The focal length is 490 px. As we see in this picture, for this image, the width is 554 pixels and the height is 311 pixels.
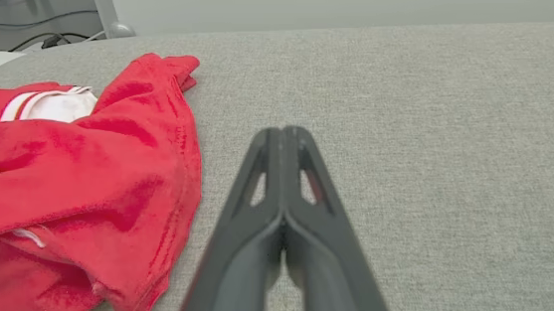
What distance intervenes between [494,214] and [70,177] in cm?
22.5

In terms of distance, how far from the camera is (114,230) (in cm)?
24.2

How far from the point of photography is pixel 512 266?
246 millimetres

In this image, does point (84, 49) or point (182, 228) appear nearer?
point (182, 228)

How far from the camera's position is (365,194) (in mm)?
284

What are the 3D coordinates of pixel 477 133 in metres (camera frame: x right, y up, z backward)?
(0.130, 0.015, -0.314)

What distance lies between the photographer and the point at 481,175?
28.7 centimetres

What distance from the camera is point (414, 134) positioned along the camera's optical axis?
0.317 m

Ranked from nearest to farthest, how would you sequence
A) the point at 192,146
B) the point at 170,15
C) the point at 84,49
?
1. the point at 192,146
2. the point at 84,49
3. the point at 170,15

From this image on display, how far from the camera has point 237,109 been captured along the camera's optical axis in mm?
352

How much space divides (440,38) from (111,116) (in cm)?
28.7

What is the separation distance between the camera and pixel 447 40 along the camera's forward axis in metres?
0.418

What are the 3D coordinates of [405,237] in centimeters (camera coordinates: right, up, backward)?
(6.8, -4.3, -26.2)

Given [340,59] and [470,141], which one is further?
[340,59]

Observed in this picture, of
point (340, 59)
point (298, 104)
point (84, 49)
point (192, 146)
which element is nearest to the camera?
point (192, 146)

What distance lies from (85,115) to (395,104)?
0.711 ft

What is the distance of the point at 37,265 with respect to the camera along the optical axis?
0.743ft

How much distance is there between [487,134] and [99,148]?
0.237 m

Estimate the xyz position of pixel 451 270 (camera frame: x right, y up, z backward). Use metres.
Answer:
(0.086, -0.056, -0.247)

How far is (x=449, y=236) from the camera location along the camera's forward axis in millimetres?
260

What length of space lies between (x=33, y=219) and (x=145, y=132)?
0.089 metres

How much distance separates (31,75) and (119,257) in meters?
0.281

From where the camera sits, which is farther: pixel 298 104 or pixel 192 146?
pixel 298 104
